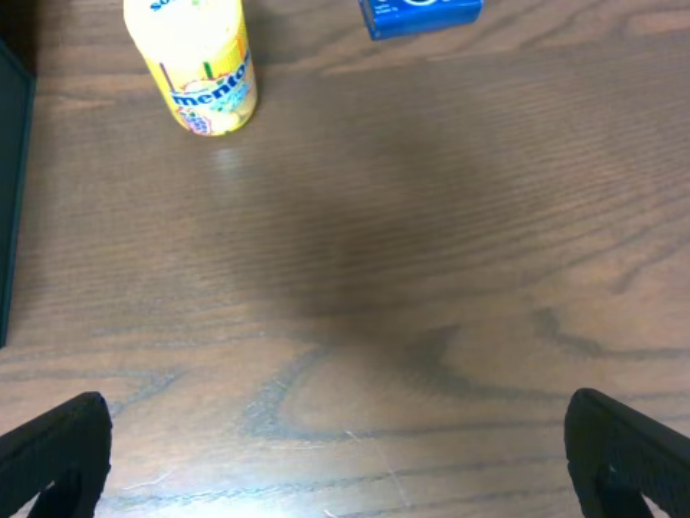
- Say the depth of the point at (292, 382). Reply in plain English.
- The range from the camera to the point at (292, 382) is 257 millimetres.
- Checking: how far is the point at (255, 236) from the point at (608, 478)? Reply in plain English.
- Taking depth into account, the point at (255, 236) and the point at (608, 478) are 228 millimetres apart.
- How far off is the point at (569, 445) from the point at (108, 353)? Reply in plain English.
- The distance of the point at (108, 353) from the point at (569, 445) is about 240 millimetres.
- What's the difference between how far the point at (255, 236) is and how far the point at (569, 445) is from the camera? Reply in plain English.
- Measured from the camera, the point at (255, 236) sits behind the point at (569, 445) by 185 millimetres.
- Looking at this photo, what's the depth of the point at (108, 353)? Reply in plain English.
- The distance from the camera to the point at (108, 353) is 255 millimetres.
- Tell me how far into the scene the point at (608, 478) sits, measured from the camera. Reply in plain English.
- Seen from the camera, the point at (608, 478) lies at a depth of 80 millimetres.
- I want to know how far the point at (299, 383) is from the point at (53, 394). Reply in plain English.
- The distance from the point at (299, 383) to the point at (53, 394) is 134 millimetres.
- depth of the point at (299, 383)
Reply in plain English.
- Along the camera's viewing axis, the point at (299, 383) is 257 millimetres out.
